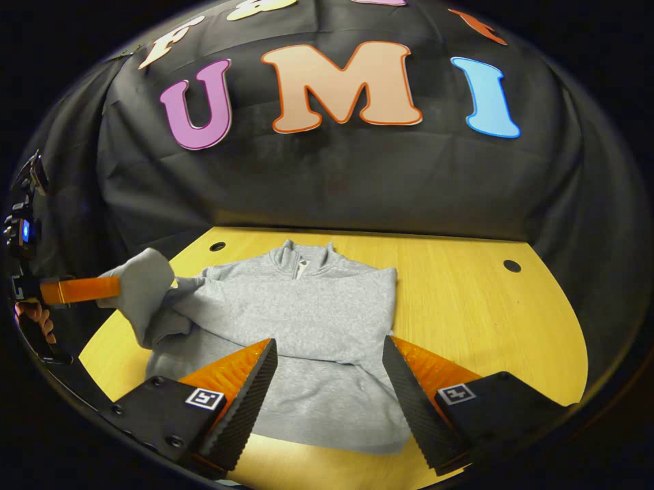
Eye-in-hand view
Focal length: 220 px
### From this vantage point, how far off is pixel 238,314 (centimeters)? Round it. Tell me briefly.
38 centimeters from the camera.

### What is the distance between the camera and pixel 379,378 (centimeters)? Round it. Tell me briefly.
Around 23 centimeters.

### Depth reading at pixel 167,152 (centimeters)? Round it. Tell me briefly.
That's 51 centimeters.

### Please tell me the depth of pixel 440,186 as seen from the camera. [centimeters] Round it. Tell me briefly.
Close to 48 centimeters.

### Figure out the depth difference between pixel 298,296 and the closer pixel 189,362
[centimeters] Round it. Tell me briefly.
Around 15 centimeters deeper.

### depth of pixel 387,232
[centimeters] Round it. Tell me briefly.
Maybe 59 centimeters.

